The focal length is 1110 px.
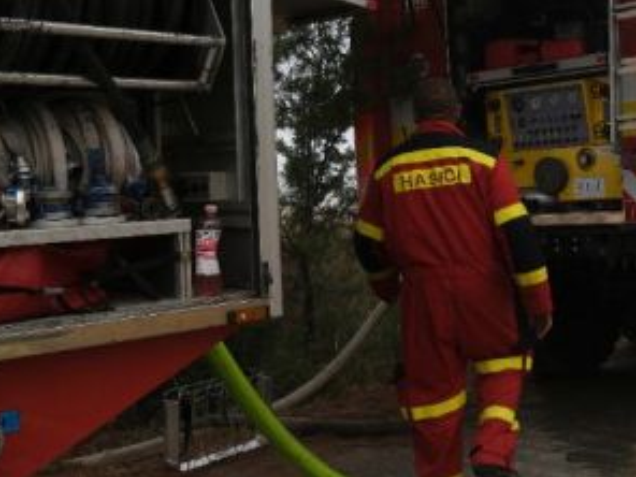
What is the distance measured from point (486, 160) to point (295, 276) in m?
2.95

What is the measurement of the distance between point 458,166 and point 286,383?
280 cm

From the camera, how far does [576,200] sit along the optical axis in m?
5.67

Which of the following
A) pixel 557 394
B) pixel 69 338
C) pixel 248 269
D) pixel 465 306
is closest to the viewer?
pixel 69 338

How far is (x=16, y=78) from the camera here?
3.00 metres

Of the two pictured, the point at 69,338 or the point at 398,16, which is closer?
the point at 69,338

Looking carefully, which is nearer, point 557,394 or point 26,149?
point 26,149

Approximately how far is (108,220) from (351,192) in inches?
150

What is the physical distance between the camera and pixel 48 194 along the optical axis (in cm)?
320

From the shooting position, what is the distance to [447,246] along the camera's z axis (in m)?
4.22

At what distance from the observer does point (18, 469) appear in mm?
2896

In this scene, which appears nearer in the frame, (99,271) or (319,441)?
(99,271)

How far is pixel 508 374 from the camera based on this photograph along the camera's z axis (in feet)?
14.0

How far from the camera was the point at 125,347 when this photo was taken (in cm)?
311

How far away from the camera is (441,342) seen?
4234mm

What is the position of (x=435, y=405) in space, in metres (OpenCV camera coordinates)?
(0.45, 0.64, 4.27)

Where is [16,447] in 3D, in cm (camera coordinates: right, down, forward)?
(-75, 52, 289)

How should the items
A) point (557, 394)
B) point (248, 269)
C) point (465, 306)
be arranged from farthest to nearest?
point (557, 394), point (465, 306), point (248, 269)

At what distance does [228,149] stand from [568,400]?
3.82 m

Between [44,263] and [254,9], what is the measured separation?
967mm

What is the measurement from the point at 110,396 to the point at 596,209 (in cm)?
325

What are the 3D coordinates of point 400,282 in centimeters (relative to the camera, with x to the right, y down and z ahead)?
(34, 18, 457)

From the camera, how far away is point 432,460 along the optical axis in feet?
14.0
